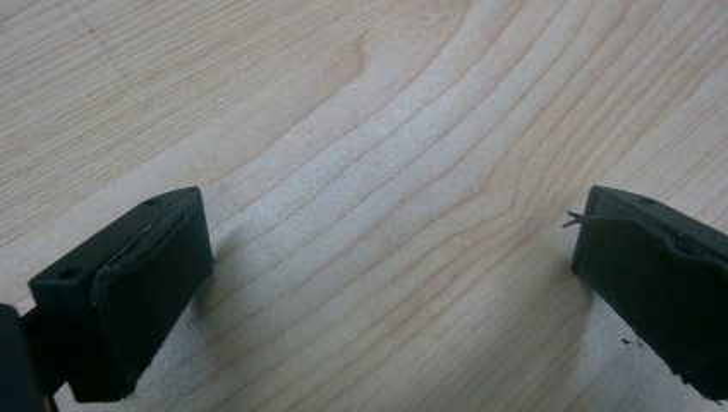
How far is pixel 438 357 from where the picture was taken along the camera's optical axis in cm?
8.9

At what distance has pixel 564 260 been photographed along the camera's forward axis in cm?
9.8

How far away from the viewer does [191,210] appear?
0.08 m

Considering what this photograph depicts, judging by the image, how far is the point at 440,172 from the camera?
107 mm

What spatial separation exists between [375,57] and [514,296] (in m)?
0.08

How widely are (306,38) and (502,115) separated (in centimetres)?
6.9

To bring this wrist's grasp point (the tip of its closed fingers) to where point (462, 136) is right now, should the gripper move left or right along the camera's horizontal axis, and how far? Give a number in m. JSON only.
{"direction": "right", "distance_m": 0.020}

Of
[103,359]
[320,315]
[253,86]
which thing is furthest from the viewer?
[253,86]

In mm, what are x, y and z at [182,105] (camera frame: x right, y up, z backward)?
(-56, 31, -115)

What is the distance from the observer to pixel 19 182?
0.344ft

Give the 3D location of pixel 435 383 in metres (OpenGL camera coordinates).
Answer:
(0.017, -0.042, -0.087)

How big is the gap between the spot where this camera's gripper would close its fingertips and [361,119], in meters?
0.03

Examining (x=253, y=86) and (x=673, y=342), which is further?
(x=253, y=86)

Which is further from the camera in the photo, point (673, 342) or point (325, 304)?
point (325, 304)

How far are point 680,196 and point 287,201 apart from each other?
11.1cm

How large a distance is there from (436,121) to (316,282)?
0.196 ft

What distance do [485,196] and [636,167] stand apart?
4.7 centimetres

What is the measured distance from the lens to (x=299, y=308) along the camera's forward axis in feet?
0.31

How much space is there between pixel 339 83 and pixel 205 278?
0.07 meters

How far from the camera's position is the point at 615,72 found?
12.1cm

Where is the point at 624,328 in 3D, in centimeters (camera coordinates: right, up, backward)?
(6.5, -3.1, -9.2)

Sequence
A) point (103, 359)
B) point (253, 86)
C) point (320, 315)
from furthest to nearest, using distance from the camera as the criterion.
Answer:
point (253, 86) → point (320, 315) → point (103, 359)

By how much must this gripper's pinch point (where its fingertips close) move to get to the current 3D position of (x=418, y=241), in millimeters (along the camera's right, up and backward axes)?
(5, -7, 12)

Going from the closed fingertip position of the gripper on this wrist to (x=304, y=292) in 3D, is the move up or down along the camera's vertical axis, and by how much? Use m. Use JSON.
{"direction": "down", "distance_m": 0.020}

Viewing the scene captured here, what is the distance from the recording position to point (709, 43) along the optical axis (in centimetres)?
12.5

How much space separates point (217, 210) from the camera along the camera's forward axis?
0.10 meters

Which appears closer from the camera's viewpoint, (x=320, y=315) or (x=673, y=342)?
(x=673, y=342)
